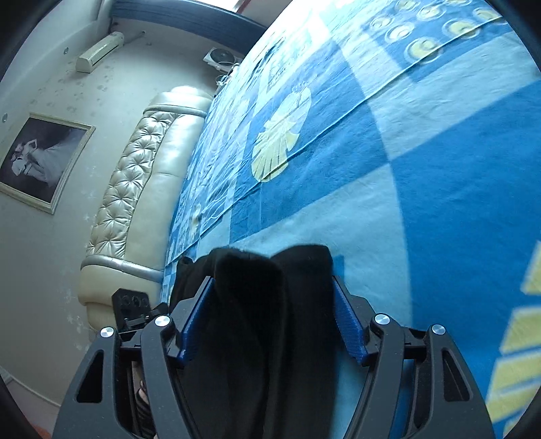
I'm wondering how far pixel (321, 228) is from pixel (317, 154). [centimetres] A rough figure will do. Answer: 7 centimetres
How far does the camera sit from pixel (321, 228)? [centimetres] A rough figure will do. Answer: 15 centimetres
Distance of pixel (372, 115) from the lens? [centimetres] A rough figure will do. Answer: 13 centimetres
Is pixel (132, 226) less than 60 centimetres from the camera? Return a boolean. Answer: false
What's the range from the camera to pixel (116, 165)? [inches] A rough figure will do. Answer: 48 inches
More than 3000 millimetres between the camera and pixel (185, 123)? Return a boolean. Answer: false
